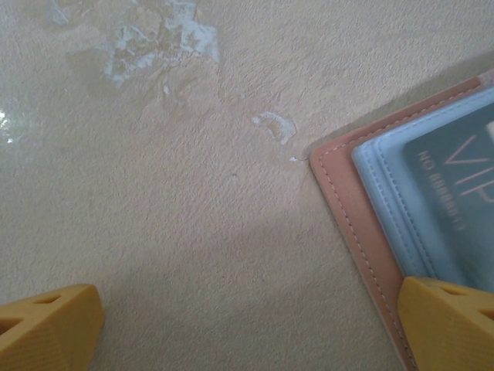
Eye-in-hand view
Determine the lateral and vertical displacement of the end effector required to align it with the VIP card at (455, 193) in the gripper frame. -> 6.2 cm to the right, 3.0 cm up
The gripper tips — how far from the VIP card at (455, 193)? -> roughly 7.0 cm
